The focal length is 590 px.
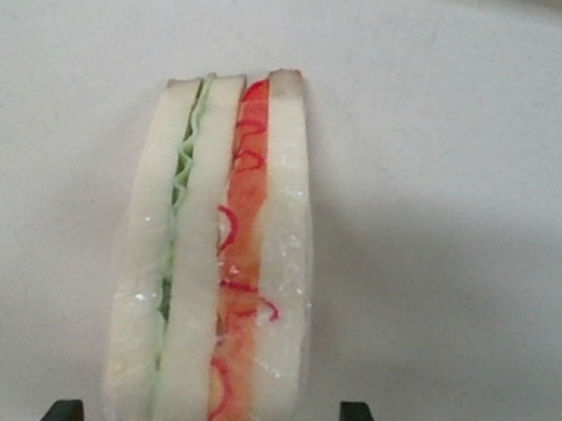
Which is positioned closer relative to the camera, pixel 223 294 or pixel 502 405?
pixel 223 294

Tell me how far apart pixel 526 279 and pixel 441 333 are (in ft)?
0.118

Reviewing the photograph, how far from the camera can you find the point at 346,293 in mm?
215

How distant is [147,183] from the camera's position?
174 millimetres

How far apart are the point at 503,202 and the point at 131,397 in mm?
143

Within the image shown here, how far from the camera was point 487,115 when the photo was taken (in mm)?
204

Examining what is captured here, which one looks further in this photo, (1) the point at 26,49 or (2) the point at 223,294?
(1) the point at 26,49

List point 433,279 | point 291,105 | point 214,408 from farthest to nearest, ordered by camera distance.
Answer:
point 433,279
point 291,105
point 214,408

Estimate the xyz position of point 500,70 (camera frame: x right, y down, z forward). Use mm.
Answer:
(73, -47, 201)

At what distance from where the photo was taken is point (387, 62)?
0.201 metres

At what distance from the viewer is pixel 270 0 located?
19.8 cm

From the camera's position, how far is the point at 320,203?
0.687ft

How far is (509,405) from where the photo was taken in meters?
0.224

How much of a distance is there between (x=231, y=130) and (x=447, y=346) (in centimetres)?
11.4

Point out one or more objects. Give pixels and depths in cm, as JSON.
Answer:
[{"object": "tray", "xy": [497, 165], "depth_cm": 20.7}, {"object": "sandwich", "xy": [212, 318], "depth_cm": 14.8}]

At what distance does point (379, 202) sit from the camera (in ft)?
0.687

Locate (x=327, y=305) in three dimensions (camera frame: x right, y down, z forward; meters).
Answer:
(0.017, 0.035, 0.216)

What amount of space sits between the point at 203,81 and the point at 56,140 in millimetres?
57
